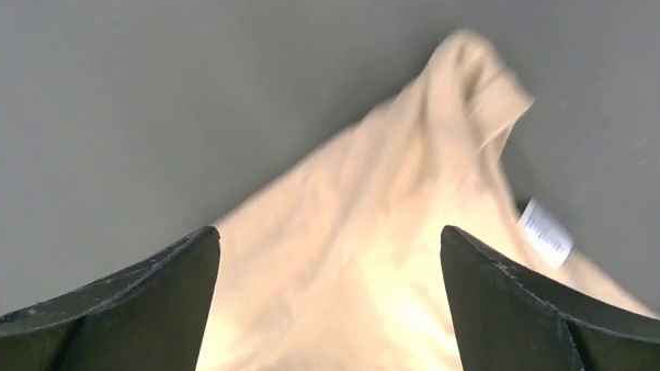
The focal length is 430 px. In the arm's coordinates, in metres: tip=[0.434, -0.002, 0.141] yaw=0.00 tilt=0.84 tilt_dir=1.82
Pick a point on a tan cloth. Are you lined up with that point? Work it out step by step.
Tan cloth: at (329, 340)
Spot straight below the gripper: (377, 201)
Gap right in the picture ≈ -0.029 m
Gap up in the picture ≈ -0.086 m
Picture right, in the arm's axes = (cos(yaw), sin(yaw)) = (cos(0.00), sin(0.00)) = (1.000, 0.000)
Picture up, in the arm's axes = (-sin(yaw), cos(yaw)) = (0.000, 1.000)
Move = gap right × picture right + gap up × picture up = -0.029 × (1.000, 0.000) + (-0.086) × (0.000, 1.000) = (-0.029, -0.086) m
Target = tip + move = (0.434, -0.002) + (-0.029, -0.086) = (0.405, -0.088) m
Distance to move = √((-0.029)² + (-0.086)²) = 0.091 m
Lined up (within 0.02 m)? 0.091 ≥ 0.02, so no
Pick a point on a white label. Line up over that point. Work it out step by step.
White label: at (550, 239)
Spot straight below the gripper: (377, 201)
Gap right in the picture ≈ 0.092 m
Gap up in the picture ≈ -0.016 m
Picture right, in the arm's axes = (cos(yaw), sin(yaw)) = (cos(0.00), sin(0.00)) = (1.000, 0.000)
Picture up, in the arm's axes = (-sin(yaw), cos(yaw)) = (0.000, 1.000)
Move = gap right × picture right + gap up × picture up = 0.092 × (1.000, 0.000) + (-0.016) × (0.000, 1.000) = (0.092, -0.016) m
Target = tip + move = (0.434, -0.002) + (0.092, -0.016) = (0.526, -0.018) m
Distance to move = √(0.092² + (-0.016)²) = 0.093 m
Already lined up (within 0.02 m)? 0.093 ≥ 0.02, so no
